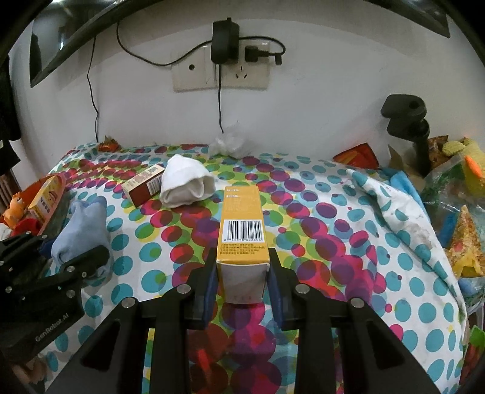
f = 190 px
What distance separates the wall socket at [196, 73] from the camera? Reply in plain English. Maybe 25.2 cm.
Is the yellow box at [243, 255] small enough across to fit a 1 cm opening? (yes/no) No
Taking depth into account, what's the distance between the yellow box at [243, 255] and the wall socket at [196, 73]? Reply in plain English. About 30.5 cm, straight-line.
